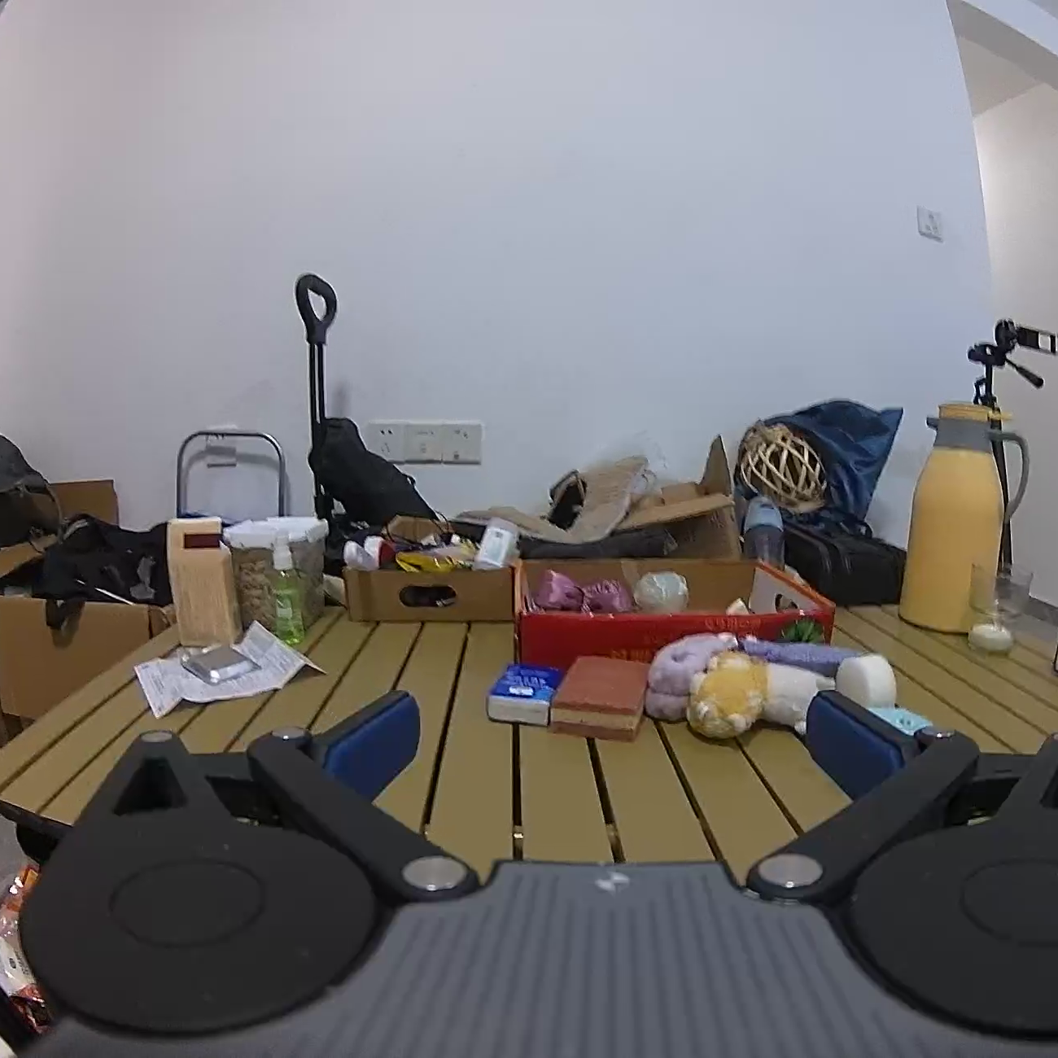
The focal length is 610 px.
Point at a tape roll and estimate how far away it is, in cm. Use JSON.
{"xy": [865, 679], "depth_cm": 46.5}
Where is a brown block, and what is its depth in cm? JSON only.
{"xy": [604, 696], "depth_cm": 47.6}
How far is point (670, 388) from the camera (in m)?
1.315
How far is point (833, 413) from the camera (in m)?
1.229
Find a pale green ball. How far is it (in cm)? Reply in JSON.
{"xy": [661, 590], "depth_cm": 73.5}
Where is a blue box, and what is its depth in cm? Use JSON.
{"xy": [526, 691], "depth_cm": 48.6}
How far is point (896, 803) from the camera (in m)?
0.071
